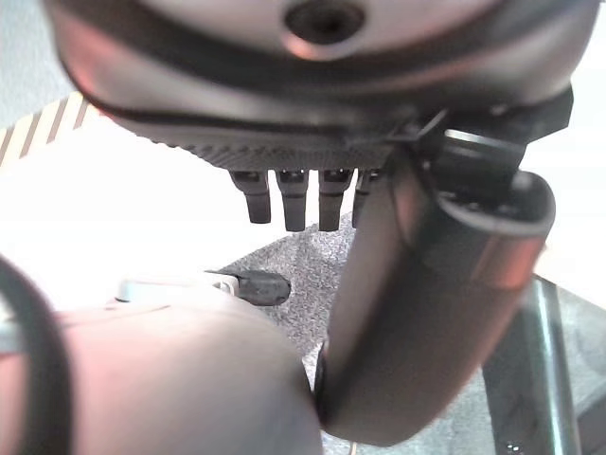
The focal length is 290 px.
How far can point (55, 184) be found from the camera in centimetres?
59.5

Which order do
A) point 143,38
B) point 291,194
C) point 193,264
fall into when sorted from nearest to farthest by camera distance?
point 143,38
point 291,194
point 193,264

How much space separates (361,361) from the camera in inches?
2.98

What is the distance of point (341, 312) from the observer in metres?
0.081

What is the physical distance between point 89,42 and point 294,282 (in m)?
0.565

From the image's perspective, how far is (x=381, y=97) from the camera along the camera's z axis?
0.051 m

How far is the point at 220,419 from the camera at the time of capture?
2.52 inches

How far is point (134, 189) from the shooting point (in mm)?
600

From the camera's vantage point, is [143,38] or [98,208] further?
[98,208]

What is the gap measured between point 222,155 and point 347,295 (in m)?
0.050

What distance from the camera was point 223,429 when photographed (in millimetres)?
63

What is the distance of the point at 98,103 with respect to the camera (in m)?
0.058

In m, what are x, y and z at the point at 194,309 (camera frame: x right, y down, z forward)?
(-0.042, 0.024, 0.099)

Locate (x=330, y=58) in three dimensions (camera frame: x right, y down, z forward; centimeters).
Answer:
(0.2, -3.0, 4.8)

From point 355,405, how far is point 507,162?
7.6cm

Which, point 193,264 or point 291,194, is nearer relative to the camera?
point 291,194

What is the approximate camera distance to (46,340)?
0.075 metres

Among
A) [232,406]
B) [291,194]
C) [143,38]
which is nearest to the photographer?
[143,38]

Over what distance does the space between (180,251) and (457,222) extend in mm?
619

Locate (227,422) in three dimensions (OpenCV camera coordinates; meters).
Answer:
(-0.020, 0.041, 0.065)

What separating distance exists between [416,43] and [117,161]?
72.4cm

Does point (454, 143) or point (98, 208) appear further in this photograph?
point (98, 208)

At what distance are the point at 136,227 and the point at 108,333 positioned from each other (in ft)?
1.977
